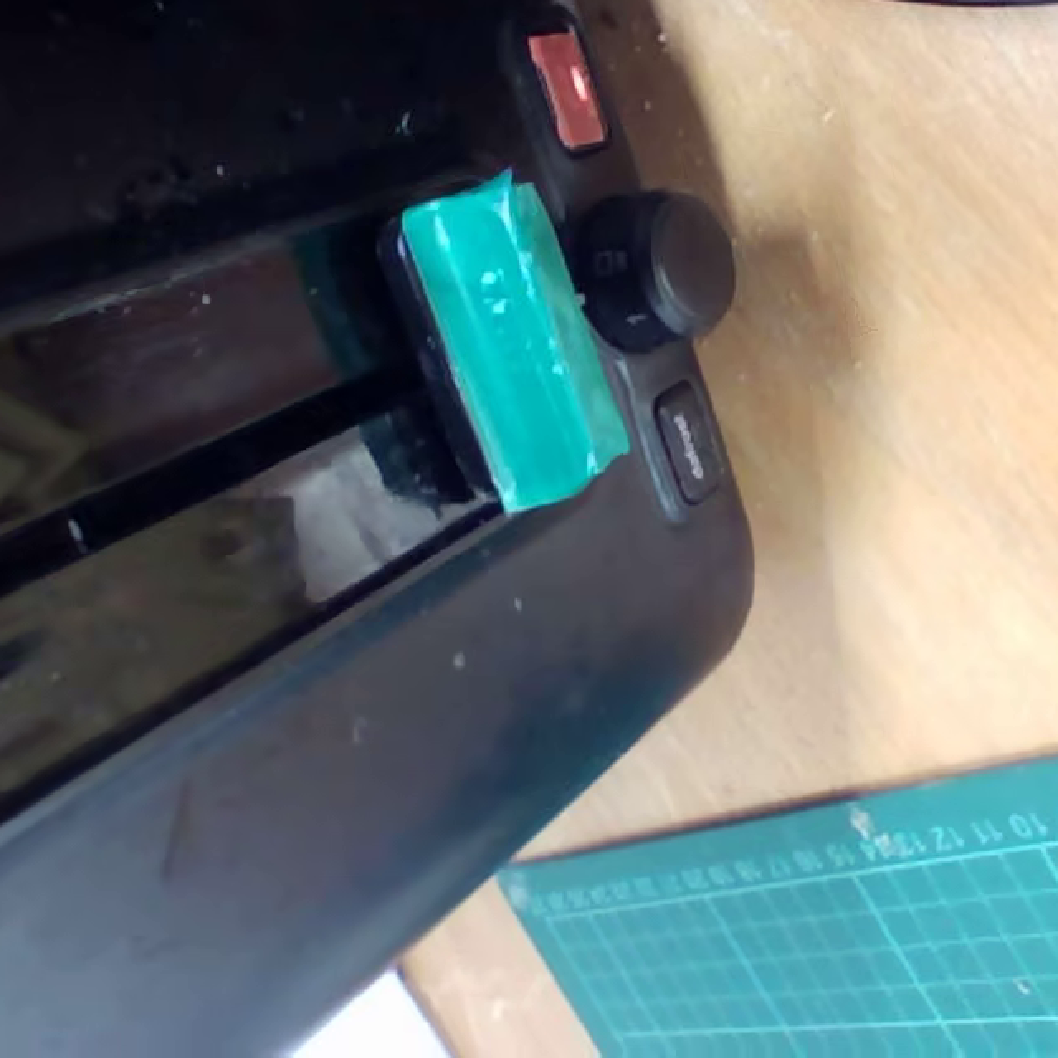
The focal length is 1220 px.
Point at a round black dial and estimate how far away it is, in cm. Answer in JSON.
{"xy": [658, 270], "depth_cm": 27.5}
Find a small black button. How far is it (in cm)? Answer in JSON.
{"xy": [693, 445], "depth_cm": 31.3}
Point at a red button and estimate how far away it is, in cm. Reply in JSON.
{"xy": [571, 88], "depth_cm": 28.3}
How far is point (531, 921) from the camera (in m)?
0.528
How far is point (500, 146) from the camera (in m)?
0.267
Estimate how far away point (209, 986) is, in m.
0.206
